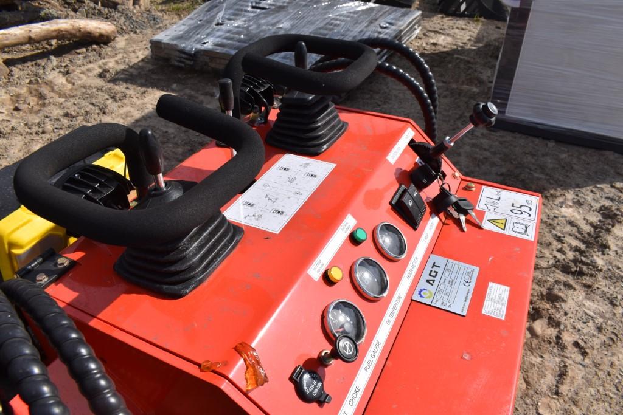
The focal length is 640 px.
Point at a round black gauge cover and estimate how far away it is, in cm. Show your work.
Pixel: (344, 320)
Edges: (325, 308), (365, 335)
Size in pixels = √((365 − 325)² + (335 − 308)²) = 48 px
Actual size ≈ 6.3 cm
Depth = focal length × actual size / size in pixels = 640 × 6.3 / 48 = 84.0 cm
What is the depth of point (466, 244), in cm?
104.0
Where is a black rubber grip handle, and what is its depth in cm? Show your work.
Pixel: (150, 217)
Edges: (19, 199), (262, 158)
Size in pixels = √((262 − 19)² + (199 − 158)²) = 246 px
Actual size ≈ 26.1 cm
Depth = focal length × actual size / size in pixels = 640 × 26.1 / 246 = 67.9 cm
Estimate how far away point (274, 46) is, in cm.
100.0
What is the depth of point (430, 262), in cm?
100.1
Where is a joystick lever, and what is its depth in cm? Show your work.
Pixel: (475, 121)
Edges: (431, 157), (494, 106)
Size in pixels = √((494 − 431)² + (157 − 106)²) = 81 px
Actual size ≈ 12.9 cm
Depth = focal length × actual size / size in pixels = 640 × 12.9 / 81 = 101.9 cm
